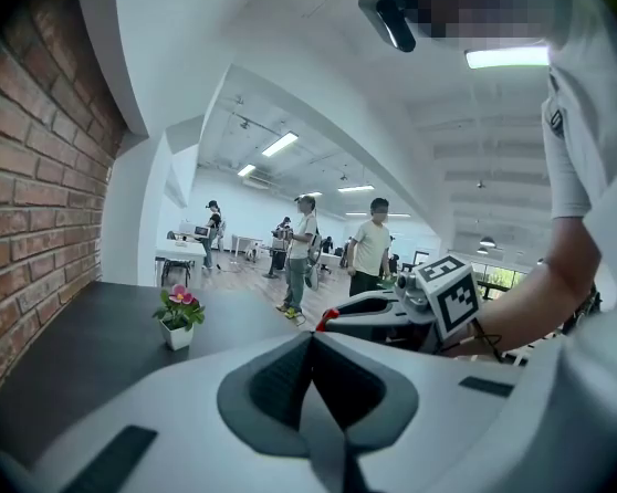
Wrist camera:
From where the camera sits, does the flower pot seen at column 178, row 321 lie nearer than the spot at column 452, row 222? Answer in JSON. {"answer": true}
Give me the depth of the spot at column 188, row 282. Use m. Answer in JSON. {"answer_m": 2.524}
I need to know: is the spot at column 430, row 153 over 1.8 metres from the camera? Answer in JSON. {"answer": true}
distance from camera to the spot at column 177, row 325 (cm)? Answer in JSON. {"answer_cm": 33.2}
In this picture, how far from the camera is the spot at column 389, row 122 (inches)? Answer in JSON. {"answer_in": 72.0}
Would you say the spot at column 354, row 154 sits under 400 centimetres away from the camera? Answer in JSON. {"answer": true}
